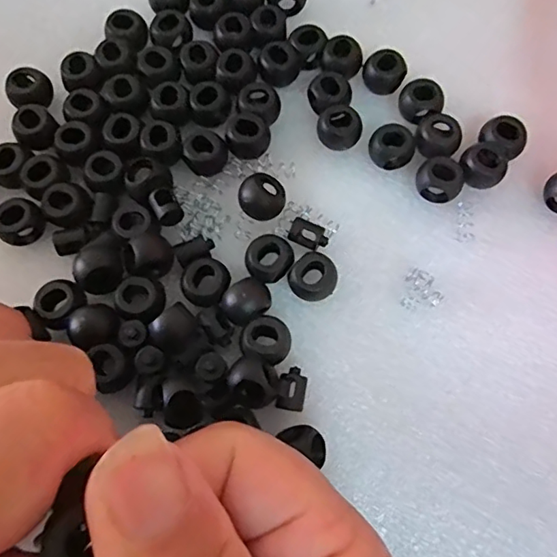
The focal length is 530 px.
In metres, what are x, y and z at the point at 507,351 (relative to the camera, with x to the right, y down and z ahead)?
(0.084, 0.027, 0.197)

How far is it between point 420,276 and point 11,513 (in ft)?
0.498

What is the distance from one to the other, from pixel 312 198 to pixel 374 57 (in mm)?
65

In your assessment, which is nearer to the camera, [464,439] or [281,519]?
[281,519]

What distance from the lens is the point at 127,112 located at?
0.699 ft

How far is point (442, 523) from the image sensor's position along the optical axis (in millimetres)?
179

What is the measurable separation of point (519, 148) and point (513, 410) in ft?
0.332

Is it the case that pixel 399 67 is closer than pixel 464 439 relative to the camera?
No

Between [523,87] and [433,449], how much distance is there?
15.5 cm

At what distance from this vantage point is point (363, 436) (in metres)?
0.188

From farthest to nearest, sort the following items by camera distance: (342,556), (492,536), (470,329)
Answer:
(470,329) > (492,536) > (342,556)

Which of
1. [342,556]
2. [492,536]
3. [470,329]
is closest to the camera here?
[342,556]

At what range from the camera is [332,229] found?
209 millimetres

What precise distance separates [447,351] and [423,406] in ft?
0.073

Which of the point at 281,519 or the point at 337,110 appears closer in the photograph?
the point at 281,519

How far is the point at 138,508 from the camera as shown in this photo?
95 millimetres

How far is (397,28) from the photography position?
24.1cm

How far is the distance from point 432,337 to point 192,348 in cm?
8.8

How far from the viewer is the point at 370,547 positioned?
0.374 ft

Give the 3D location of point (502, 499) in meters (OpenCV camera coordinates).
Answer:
(0.076, 0.075, 0.181)

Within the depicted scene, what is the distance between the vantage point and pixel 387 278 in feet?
0.674

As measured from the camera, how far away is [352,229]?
0.210m

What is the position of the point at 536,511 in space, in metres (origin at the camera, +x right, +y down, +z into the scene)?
(0.087, 0.078, 0.180)
